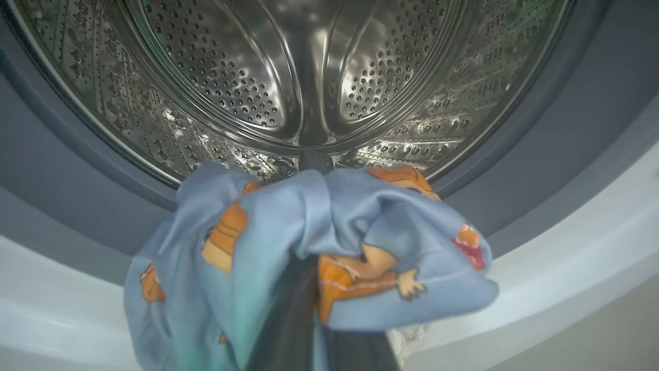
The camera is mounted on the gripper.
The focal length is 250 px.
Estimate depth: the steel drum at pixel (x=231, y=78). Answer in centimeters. 39.8 cm
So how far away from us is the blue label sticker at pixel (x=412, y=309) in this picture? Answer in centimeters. not found
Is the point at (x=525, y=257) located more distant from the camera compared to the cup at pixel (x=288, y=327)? not in view
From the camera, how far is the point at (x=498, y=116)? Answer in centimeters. 18.8 cm
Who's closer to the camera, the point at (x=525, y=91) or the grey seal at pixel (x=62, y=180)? the grey seal at pixel (x=62, y=180)
